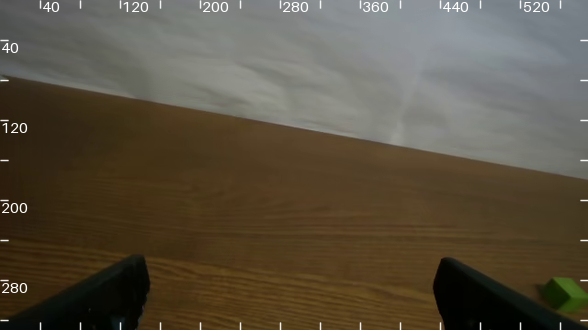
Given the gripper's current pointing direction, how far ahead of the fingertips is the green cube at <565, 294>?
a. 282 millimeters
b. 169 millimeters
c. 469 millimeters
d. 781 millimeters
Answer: b. 169 millimeters
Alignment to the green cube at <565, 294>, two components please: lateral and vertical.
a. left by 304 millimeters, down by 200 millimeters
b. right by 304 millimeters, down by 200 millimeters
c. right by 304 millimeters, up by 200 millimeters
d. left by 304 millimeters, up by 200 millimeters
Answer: b. right by 304 millimeters, down by 200 millimeters
